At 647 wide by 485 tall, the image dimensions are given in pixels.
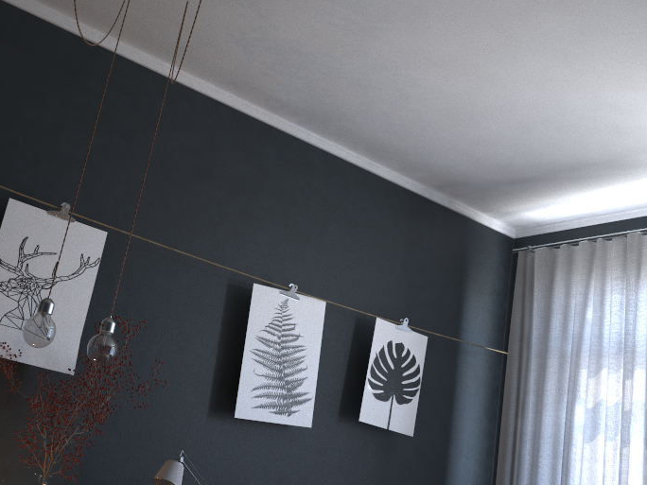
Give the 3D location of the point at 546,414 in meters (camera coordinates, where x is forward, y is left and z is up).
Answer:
(4.85, -1.27, -0.98)

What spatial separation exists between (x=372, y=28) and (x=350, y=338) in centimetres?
182

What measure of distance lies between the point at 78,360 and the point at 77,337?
14cm

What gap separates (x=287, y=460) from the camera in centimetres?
428

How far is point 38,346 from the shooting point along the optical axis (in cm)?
288

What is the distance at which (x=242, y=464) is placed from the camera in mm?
4119

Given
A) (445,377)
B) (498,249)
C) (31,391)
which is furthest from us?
(498,249)

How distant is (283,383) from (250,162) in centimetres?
115

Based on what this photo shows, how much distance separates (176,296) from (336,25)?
148 cm

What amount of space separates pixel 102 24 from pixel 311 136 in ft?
4.35

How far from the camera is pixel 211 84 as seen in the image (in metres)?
4.26

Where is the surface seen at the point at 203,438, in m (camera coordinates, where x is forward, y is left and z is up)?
(4.01, 0.57, -0.93)

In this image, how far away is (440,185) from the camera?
16.7ft

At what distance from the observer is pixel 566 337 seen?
192 inches

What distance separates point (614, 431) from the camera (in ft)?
14.7

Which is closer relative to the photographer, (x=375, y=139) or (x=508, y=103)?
(x=508, y=103)

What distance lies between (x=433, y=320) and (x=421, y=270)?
0.31m

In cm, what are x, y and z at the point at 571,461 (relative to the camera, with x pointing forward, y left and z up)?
(464, -134, -119)

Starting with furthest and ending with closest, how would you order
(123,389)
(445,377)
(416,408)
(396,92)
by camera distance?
(445,377) → (416,408) → (396,92) → (123,389)

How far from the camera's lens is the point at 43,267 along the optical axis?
11.6ft

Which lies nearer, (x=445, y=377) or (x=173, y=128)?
(x=173, y=128)

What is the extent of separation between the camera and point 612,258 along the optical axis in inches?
188

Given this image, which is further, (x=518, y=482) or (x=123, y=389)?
(x=518, y=482)
